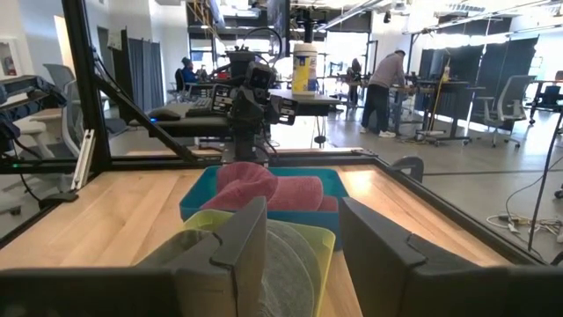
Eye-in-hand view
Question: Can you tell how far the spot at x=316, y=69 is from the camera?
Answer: about 122.7 cm

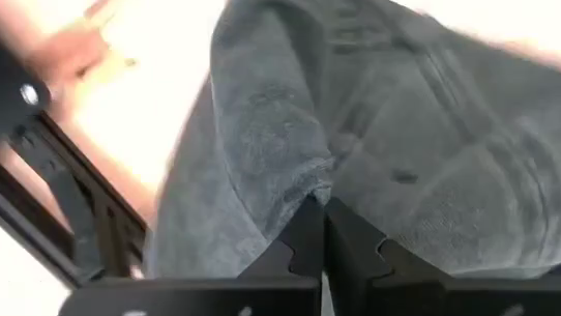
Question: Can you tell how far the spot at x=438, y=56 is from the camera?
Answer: about 26.5 cm

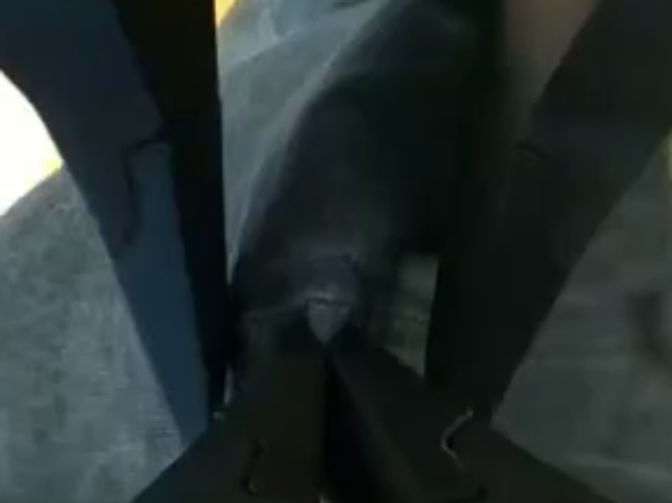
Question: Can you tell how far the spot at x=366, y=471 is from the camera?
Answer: about 7.7 cm

